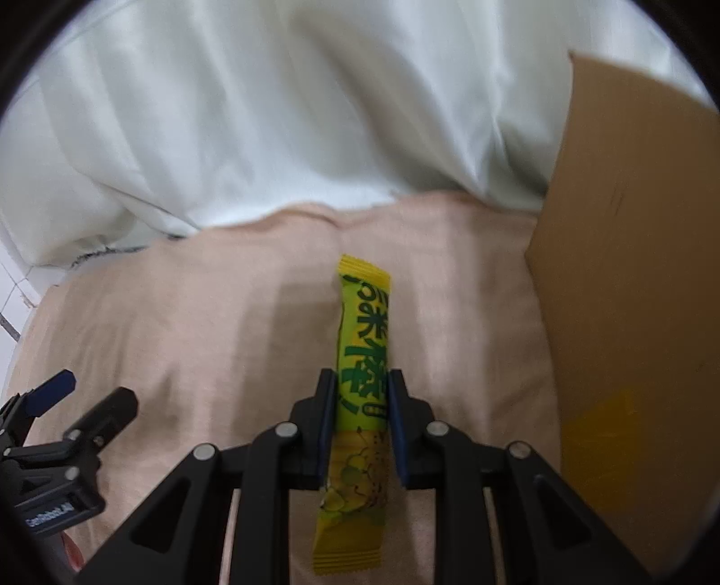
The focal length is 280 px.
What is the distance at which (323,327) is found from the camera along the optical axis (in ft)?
0.56

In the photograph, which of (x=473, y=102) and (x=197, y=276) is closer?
(x=473, y=102)

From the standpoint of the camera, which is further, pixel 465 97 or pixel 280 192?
pixel 280 192

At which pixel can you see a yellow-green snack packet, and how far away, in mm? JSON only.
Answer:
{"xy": [365, 323], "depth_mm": 120}

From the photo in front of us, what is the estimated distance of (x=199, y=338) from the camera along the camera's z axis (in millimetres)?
174

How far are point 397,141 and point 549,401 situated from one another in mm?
234

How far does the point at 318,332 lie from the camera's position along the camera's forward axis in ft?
0.55

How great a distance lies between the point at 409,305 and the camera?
0.17m

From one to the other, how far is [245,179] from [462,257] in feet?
0.74

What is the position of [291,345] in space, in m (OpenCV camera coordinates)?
(-0.043, 0.024, 0.164)

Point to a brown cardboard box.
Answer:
[630,270]

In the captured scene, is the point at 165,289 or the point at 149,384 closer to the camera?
the point at 149,384

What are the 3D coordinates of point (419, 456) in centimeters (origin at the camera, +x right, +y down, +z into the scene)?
(1.7, 4.4, 7.1)

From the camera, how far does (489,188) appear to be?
0.19m

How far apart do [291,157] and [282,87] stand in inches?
2.99

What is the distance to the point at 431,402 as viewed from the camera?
133mm

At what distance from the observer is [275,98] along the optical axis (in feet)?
0.62

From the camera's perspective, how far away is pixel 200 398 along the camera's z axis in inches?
5.73

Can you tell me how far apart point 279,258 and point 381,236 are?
0.08 meters
